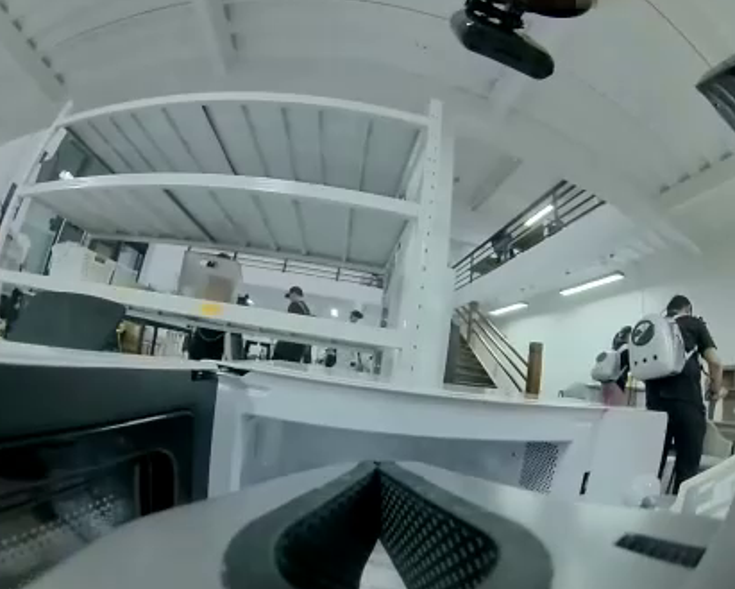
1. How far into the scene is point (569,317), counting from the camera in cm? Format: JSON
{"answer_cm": 402.1}
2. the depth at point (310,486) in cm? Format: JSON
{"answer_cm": 7.8}
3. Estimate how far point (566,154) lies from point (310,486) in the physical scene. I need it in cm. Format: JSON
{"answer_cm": 258.6}
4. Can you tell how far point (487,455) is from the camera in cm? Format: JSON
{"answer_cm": 29.0}
